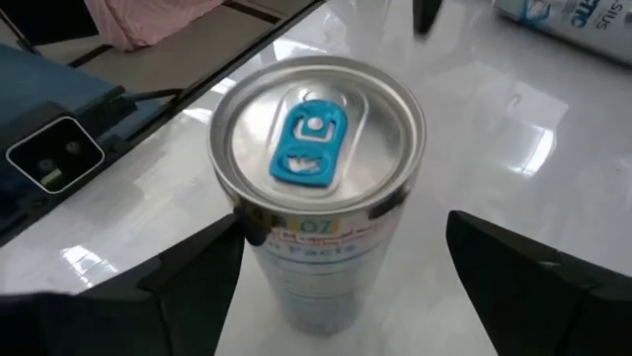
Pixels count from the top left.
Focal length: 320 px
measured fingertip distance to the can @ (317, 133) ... 4 cm
